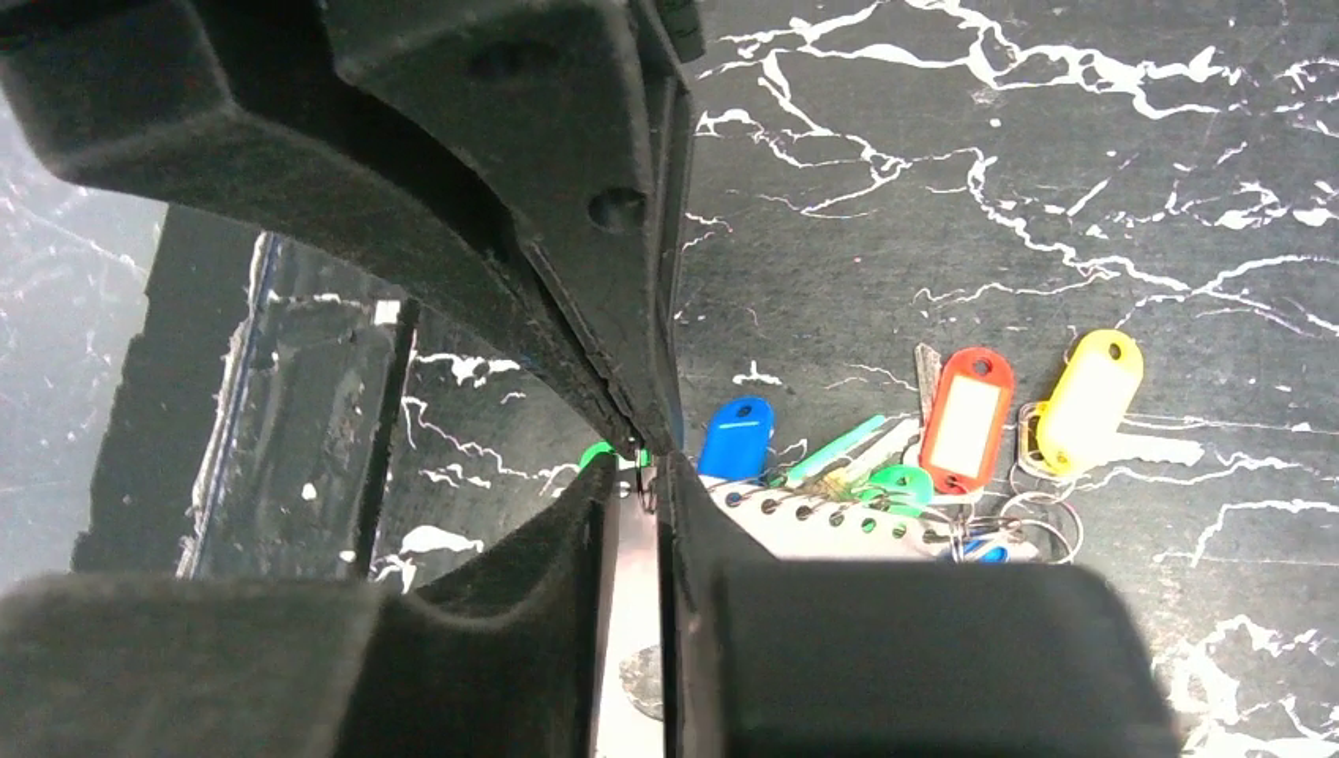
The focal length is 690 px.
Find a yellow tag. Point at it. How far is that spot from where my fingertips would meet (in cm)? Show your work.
Where the fingertips would meet: at (634, 467), depth: about 14.9 cm
Yellow tag: at (1085, 409), depth: about 20.9 cm
Ahead = object depth - fingertip depth = 20.9 - 14.9 = 6.0 cm
Right of the fingertips: about 13.5 cm
Down from the fingertips: about -1.0 cm
Distance = sqrt(ahead^2 + right^2 + down^2) = sqrt(6.0^2 + 13.5^2 + (-1.0)^2) = 14.8 cm
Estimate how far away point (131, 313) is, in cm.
28.7
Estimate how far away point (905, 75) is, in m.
0.25
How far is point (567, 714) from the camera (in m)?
0.08
